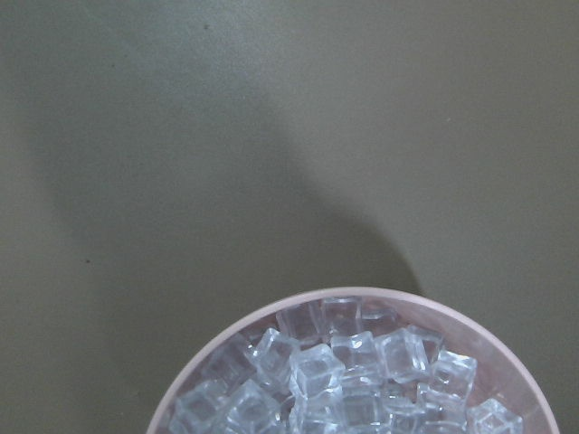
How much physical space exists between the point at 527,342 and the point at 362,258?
5.15 inches

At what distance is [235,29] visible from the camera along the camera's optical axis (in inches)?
10.90

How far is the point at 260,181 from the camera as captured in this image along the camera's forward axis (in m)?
0.28

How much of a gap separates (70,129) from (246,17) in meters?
0.14

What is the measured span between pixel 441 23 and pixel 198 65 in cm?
16.5

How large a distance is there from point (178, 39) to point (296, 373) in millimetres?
221

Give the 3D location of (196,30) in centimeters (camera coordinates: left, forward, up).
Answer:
(6.2, 27.6, 12.3)

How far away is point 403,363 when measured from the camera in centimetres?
22.0

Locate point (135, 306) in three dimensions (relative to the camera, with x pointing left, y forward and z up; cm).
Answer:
(10.5, 28.3, -6.1)

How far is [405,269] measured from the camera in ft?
0.94

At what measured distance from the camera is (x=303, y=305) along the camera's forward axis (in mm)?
234

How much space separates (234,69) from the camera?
278 millimetres

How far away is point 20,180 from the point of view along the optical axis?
10.93 inches

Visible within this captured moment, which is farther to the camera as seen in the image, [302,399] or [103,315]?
[103,315]

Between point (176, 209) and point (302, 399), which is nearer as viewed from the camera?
point (302, 399)

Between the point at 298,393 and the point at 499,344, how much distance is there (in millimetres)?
99

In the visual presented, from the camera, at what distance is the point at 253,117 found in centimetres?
28.0

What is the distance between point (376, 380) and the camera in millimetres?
223

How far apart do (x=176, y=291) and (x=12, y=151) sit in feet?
0.47

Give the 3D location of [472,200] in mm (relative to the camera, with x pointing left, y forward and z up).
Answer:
(-124, 286, 11)

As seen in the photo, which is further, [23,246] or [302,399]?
[23,246]
